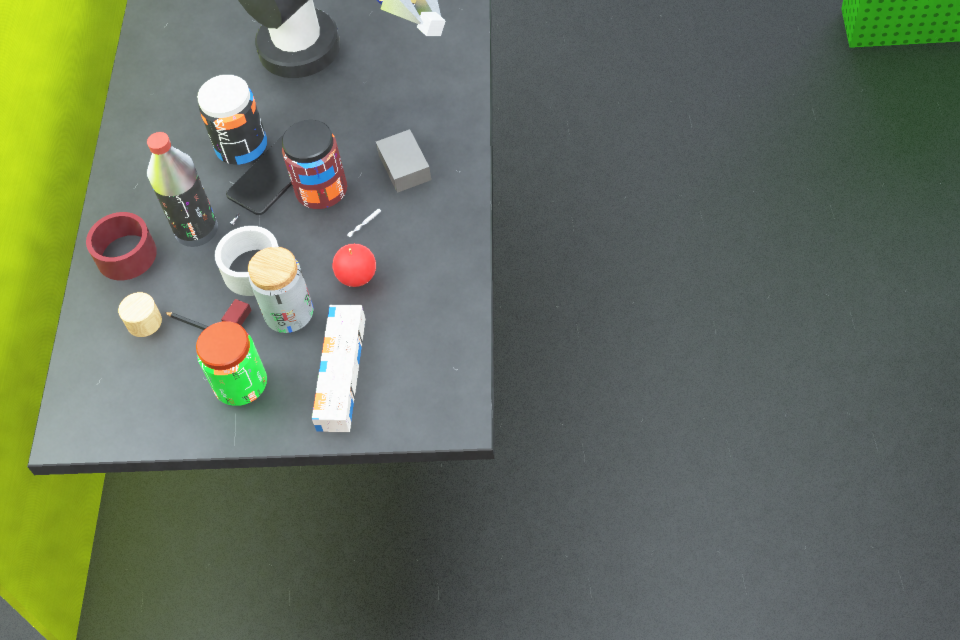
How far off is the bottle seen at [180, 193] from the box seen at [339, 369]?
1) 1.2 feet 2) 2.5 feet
1
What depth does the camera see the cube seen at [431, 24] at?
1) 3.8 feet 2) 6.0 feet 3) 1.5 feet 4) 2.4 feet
2
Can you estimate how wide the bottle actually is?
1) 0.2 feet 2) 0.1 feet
1
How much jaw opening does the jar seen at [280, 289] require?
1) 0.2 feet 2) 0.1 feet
1
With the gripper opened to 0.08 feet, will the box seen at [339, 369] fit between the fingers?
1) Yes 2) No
2
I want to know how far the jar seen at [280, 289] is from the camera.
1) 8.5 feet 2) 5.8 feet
2
